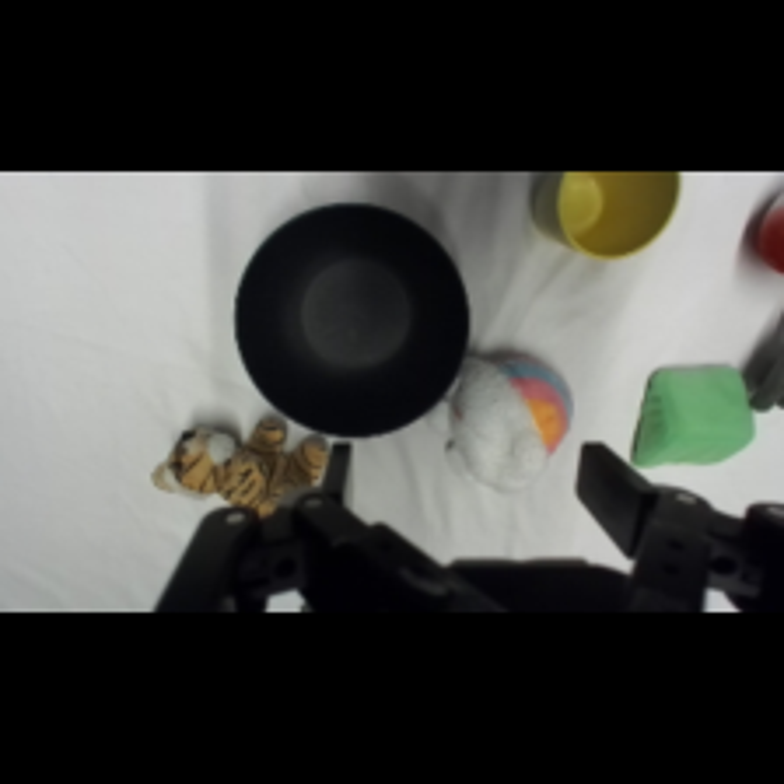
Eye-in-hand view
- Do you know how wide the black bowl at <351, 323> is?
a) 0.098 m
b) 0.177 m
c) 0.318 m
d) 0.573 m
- b)
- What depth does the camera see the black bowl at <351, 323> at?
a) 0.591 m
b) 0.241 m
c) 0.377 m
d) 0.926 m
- c)
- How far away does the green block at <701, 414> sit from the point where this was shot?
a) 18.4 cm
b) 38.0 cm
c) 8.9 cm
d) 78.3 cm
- b)
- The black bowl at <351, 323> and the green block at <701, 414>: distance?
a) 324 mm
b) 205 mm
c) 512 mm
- a)
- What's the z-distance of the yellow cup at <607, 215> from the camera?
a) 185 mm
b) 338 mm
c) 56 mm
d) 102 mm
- b)
